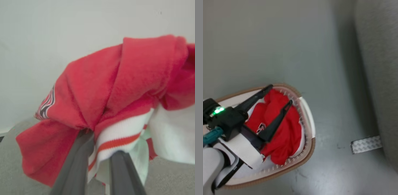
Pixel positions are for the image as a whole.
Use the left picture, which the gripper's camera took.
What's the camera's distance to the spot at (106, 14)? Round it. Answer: 40 cm.
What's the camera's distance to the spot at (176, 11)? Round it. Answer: 45 cm.
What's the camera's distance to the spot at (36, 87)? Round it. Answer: 47 cm.
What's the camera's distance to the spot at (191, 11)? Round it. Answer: 46 cm.
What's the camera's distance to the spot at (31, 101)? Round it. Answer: 50 cm.
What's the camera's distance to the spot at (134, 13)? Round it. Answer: 41 cm.
